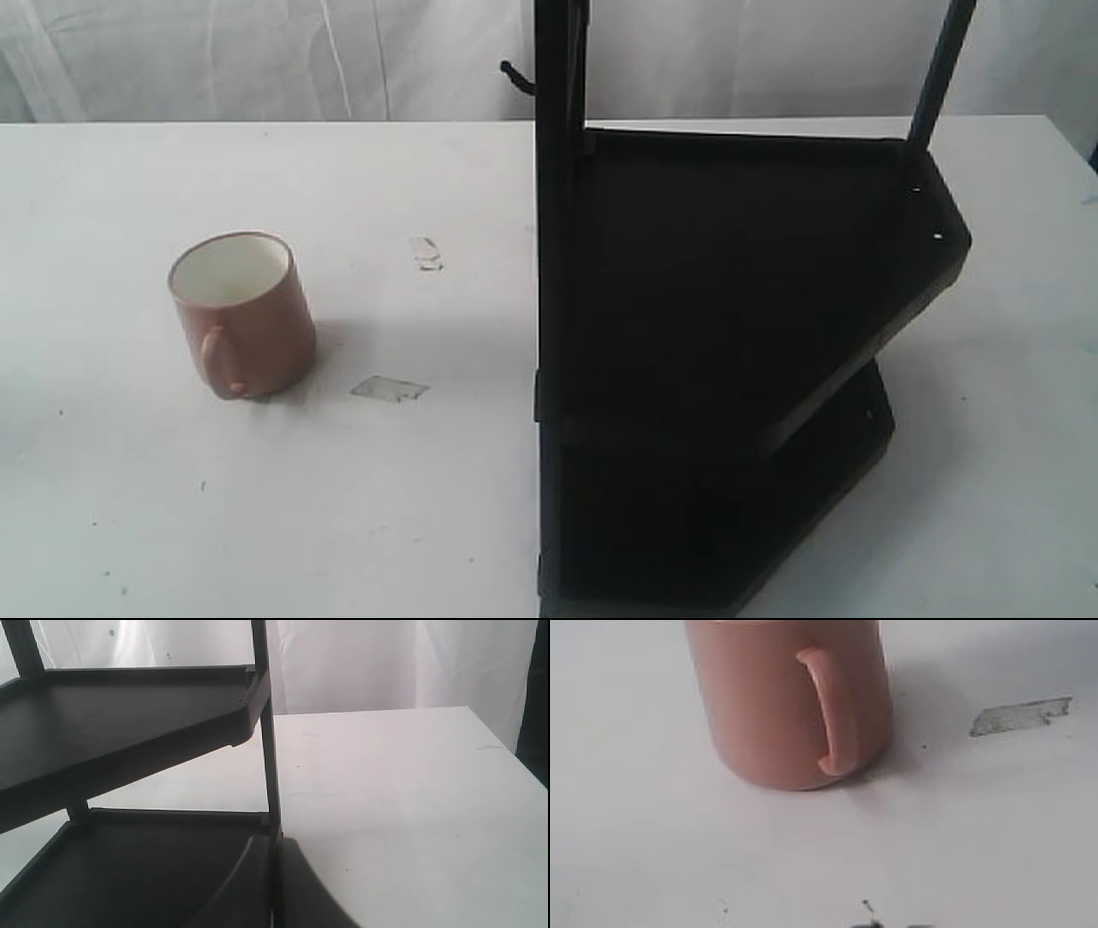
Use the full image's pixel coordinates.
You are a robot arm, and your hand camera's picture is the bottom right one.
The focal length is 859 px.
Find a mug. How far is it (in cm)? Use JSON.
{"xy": [785, 659], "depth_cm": 33.4}
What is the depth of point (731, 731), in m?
0.365
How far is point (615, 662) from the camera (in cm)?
49.2
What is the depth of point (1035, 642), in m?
0.466
